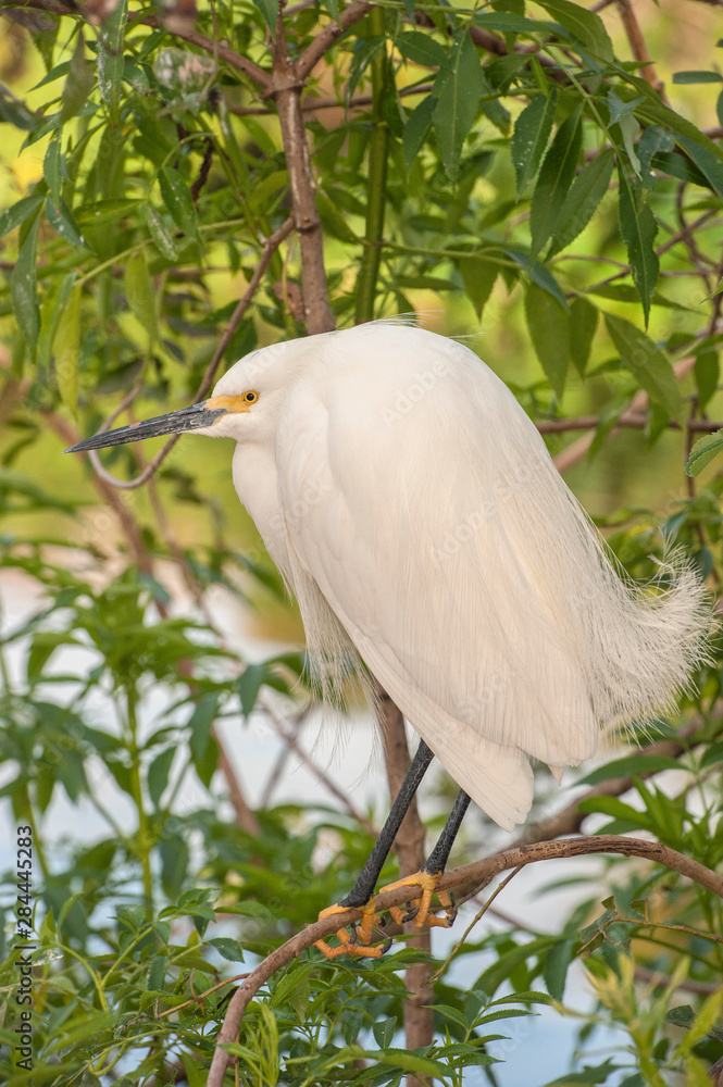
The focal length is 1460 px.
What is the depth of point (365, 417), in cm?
79.6
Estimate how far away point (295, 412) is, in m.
0.817
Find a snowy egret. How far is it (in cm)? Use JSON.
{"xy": [443, 561], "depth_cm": 79.6}
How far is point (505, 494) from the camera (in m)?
0.811
